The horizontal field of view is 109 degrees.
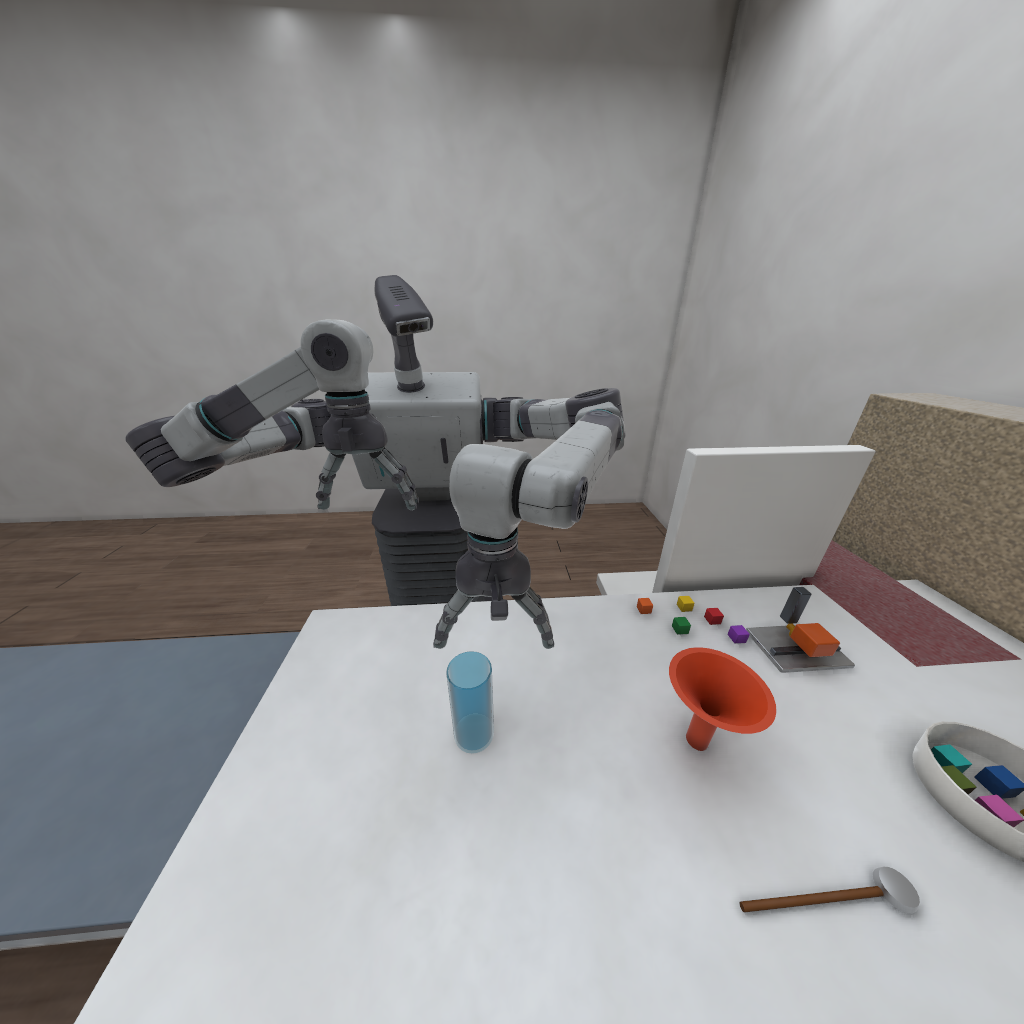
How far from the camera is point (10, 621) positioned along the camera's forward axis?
1.76 metres

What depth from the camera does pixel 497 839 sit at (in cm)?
43.1

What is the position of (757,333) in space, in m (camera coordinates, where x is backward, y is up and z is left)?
(-1.656, 0.822, -1.130)

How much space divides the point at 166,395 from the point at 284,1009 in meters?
3.05

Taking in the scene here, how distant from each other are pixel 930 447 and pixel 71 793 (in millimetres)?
2017

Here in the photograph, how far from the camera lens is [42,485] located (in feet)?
8.21

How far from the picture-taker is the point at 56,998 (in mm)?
785

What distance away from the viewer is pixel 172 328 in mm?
2131

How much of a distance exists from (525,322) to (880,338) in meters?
1.68

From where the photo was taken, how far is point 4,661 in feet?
3.37

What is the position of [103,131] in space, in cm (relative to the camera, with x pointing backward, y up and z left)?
(-173.5, 183.5, 197.0)

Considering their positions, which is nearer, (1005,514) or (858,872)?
(858,872)

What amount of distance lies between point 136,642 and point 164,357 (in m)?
2.00

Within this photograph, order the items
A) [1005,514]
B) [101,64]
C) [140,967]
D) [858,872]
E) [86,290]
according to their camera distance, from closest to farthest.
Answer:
[140,967] < [858,872] < [1005,514] < [101,64] < [86,290]

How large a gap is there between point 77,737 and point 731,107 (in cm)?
341.1

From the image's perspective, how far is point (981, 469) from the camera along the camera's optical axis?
0.75 meters

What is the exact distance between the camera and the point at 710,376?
6.588 ft

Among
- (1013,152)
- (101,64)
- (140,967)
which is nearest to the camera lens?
(140,967)

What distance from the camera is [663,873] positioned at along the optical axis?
1.330 feet

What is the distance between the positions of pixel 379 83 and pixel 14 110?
1698 millimetres

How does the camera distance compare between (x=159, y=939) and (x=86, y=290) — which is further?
(x=86, y=290)

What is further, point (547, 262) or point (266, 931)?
point (547, 262)

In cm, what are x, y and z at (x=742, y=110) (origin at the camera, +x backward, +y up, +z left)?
(-170.3, 190.0, -109.1)
